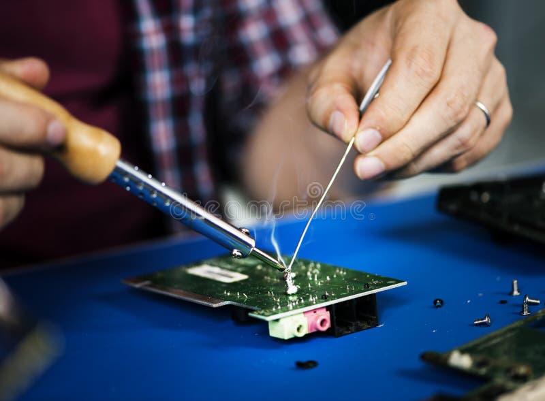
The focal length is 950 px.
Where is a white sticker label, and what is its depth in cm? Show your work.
Pixel: (216, 274)
Endpoints: (187, 269), (246, 278)
Apparent size = sqrt((246 - 187)^2 + (278 - 269)^2) = 60 px
Physical size: about 3.5 cm
Depth = focal length * physical size / apparent size = 950 * 3.5 / 60 = 55.4 cm
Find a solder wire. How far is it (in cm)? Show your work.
Pixel: (348, 149)
Endpoints: (287, 282), (389, 59)
Apparent size = sqrt((389 - 287)^2 + (282 - 59)^2) = 245 px
Physical size: about 14.1 cm
Depth = focal length * physical size / apparent size = 950 * 14.1 / 245 = 54.7 cm
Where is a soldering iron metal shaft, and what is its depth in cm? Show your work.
Pixel: (189, 212)
Endpoints: (115, 169), (283, 269)
Apparent size = sqrt((283 - 115)^2 + (269 - 169)^2) = 196 px
Physical size: about 10.0 cm
Depth = focal length * physical size / apparent size = 950 * 10.0 / 196 = 48.5 cm
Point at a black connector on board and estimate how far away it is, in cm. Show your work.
Pixel: (353, 315)
Endpoints: (331, 324), (376, 307)
Apparent size = sqrt((376 - 331)^2 + (324 - 307)^2) = 48 px
Physical size: about 2.5 cm
Depth = focal length * physical size / apparent size = 950 * 2.5 / 48 = 49.5 cm
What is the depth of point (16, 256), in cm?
72.9
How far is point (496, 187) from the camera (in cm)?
65.0
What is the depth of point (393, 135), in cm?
52.9
